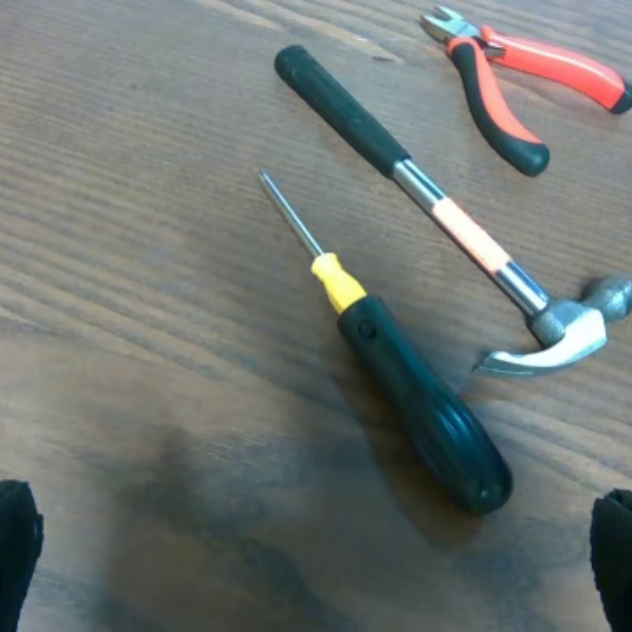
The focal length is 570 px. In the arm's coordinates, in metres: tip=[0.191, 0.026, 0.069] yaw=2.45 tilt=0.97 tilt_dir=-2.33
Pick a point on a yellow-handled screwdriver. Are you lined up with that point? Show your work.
Yellow-handled screwdriver: pixel (448, 436)
Going straight down, the gripper lands at: (286, 566)
Offset right in the picture: about 0.046 m
Offset up in the picture: about 0.035 m
Picture right, in the arm's axes = (cos(yaw), sin(yaw)) = (cos(2.45), sin(2.45)) = (-0.770, 0.638)
Picture up, in the arm's axes = (-sin(yaw), cos(yaw)) = (-0.638, -0.770)
Move = offset right * picture right + offset up * picture up = 0.046 * (-0.770, 0.638) + 0.035 * (-0.638, -0.770) = (-0.058, 0.002) m
New position = tip + move = (0.191, 0.026) + (-0.058, 0.002) = (0.133, 0.028) m
Length of the move = sqrt((-0.058)^2 + 0.002^2) = 0.058 m
Lined up (within 0.02 m)? 0.058 >= 0.02, so no
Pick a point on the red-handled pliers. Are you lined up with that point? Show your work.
Red-handled pliers: pixel (476, 44)
Going straight down, the gripper lands at: (286, 566)
Offset right in the picture: about 0.082 m
Offset up in the picture: about 0.227 m
Picture right, in the arm's axes = (cos(yaw), sin(yaw)) = (cos(2.45), sin(2.45)) = (-0.770, 0.638)
Picture up, in the arm's axes = (-sin(yaw), cos(yaw)) = (-0.638, -0.770)
Move = offset right * picture right + offset up * picture up = 0.082 * (-0.770, 0.638) + 0.227 * (-0.638, -0.770) = (-0.208, -0.122) m
New position = tip + move = (0.191, 0.026) + (-0.208, -0.122) = (-0.017, -0.096) m
Length of the move = sqrt((-0.208)^2 + (-0.122)^2) = 0.241 m
Lined up (within 0.02 m)? 0.241 >= 0.02, so no
